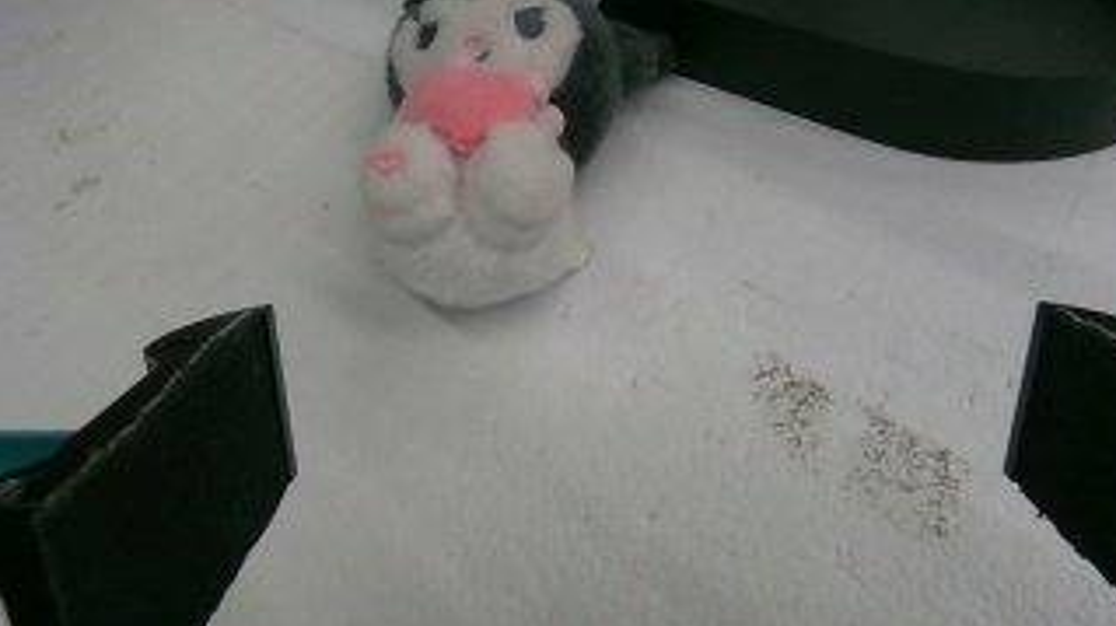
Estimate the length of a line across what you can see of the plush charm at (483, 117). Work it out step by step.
Real size ≈ 5.7 cm
Edge pixels: (388, 76), (584, 161)
Apparent size = √((584 - 388)² + (161 - 76)²) = 214 px
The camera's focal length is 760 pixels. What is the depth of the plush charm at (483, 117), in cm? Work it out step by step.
Distance = focal length · real size / apparent size = 760 · 5.7 / 214 = 20.2 cm
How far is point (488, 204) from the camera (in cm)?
16.4
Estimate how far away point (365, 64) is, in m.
0.277
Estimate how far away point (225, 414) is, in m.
0.077
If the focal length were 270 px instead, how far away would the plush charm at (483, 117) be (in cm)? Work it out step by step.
Distance = focal length · real size / apparent size = 270 · 5.7 / 214 = 7.2 cm
